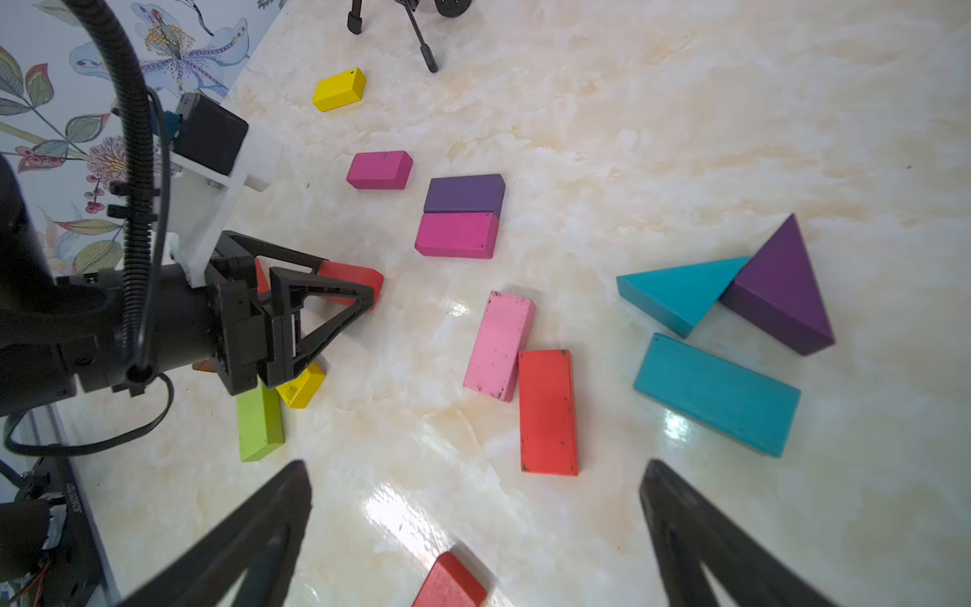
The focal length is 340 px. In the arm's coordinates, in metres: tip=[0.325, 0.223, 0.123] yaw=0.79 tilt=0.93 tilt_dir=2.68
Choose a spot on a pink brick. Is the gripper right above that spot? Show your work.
Pink brick: pixel (498, 347)
Spot straight below the gripper: (546, 468)
Gap right in the image ~ -0.025 m
Gap up in the image ~ 0.062 m
Image right, in the arm's axes = (cos(yaw), sin(yaw)) = (cos(0.79), sin(0.79)) = (0.704, 0.710)
Image up, in the arm's axes = (-sin(yaw), cos(yaw)) = (-0.710, 0.704)
Move = gap right * image right + gap up * image up = -0.025 * (0.704, 0.710) + 0.062 * (-0.710, 0.704) = (-0.062, 0.026) m
Goal = tip + move = (0.325, 0.223) + (-0.062, 0.026) = (0.263, 0.249) m
Length of the move = sqrt((-0.062)**2 + 0.026**2) = 0.067 m
Lined up (within 0.02 m)? 0.067 >= 0.02, so no
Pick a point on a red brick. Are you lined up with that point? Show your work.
Red brick: pixel (549, 413)
Spot straight below the gripper: (546, 468)
Gap right in the image ~ 0.004 m
Gap up in the image ~ 0.025 m
Image right, in the arm's axes = (cos(yaw), sin(yaw)) = (cos(0.79), sin(0.79)) = (0.704, 0.710)
Image up, in the arm's axes = (-sin(yaw), cos(yaw)) = (-0.710, 0.704)
Move = gap right * image right + gap up * image up = 0.004 * (0.704, 0.710) + 0.025 * (-0.710, 0.704) = (-0.015, 0.020) m
Goal = tip + move = (0.325, 0.223) + (-0.015, 0.020) = (0.310, 0.243) m
Length of the move = sqrt((-0.015)**2 + 0.020**2) = 0.025 m
Lined up (within 0.02 m)? 0.025 >= 0.02, so no
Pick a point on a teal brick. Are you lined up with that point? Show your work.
Teal brick: pixel (718, 393)
Spot straight below the gripper: (546, 468)
Gap right in the image ~ 0.084 m
Gap up in the image ~ 0.032 m
Image right, in the arm's axes = (cos(yaw), sin(yaw)) = (cos(0.79), sin(0.79)) = (0.704, 0.710)
Image up, in the arm's axes = (-sin(yaw), cos(yaw)) = (-0.710, 0.704)
Move = gap right * image right + gap up * image up = 0.084 * (0.704, 0.710) + 0.032 * (-0.710, 0.704) = (0.036, 0.082) m
Goal = tip + move = (0.325, 0.223) + (0.036, 0.082) = (0.361, 0.305) m
Length of the move = sqrt(0.036**2 + 0.082**2) = 0.090 m
Lined up (within 0.02 m)? 0.090 >= 0.02, so no
